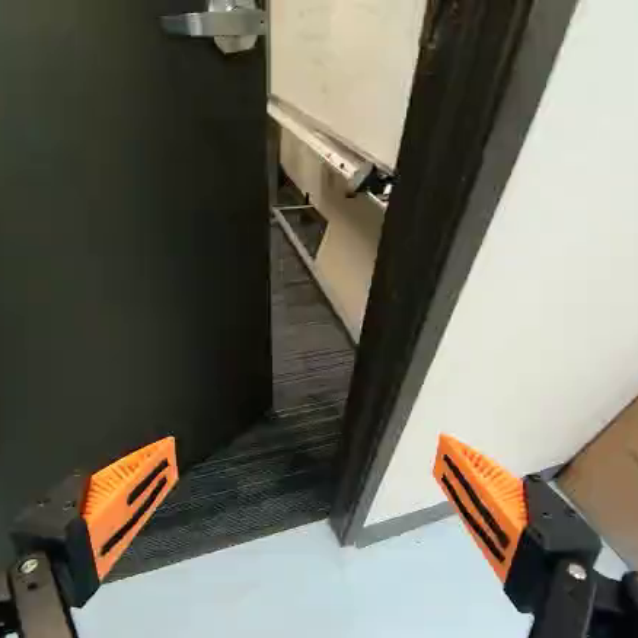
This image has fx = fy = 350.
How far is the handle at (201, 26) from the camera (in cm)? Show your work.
Physical span: about 14.1 cm
Edge pixels: (162, 26), (264, 26)
Apparent span = 264 - 162 = 102 px
Depth = focal length * physical span / apparent span = 350 * 14.1 / 102 = 48.4 cm
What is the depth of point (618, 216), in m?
0.383
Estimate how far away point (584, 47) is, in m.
0.256
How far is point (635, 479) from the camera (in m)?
0.814
